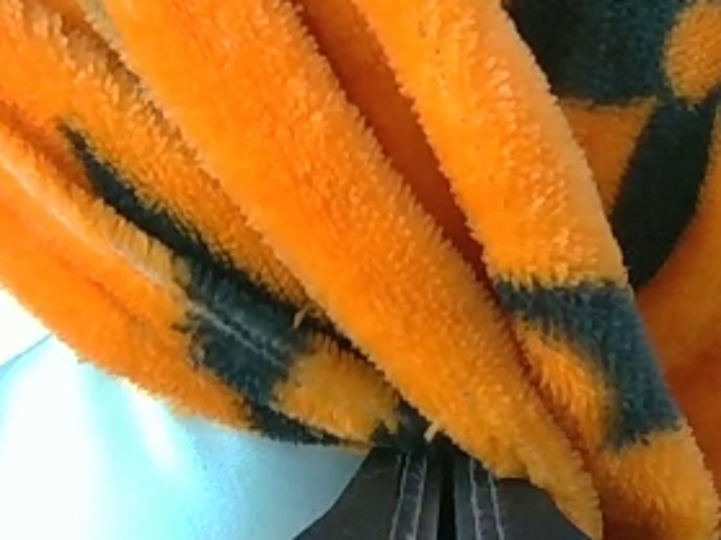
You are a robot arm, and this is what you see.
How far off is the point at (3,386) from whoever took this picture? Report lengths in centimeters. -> Roughly 14 centimeters from the viewpoint.
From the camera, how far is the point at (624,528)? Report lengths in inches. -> About 4 inches from the camera.
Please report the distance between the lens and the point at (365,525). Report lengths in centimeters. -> It's 10 centimeters away.
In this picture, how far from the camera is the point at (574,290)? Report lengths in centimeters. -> Close to 10 centimeters.
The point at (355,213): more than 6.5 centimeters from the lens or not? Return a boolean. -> True
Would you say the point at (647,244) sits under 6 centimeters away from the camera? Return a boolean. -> False
